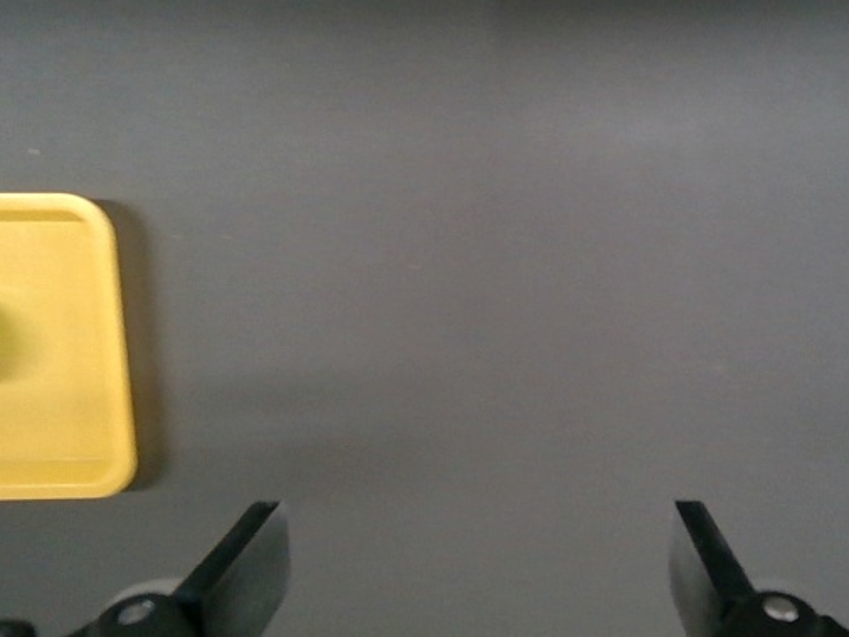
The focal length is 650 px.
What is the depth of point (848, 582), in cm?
64.9
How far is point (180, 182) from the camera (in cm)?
55.4
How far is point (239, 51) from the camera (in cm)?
53.9
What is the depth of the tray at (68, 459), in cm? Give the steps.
True size ~ 26.8 cm
Edge pixels: (52, 194), (52, 498)
Size in the image = 498 - 194 = 304 px
Distance from the camera = focal length * true size / size in the image = 650 * 26.8 / 304 = 57.3 cm
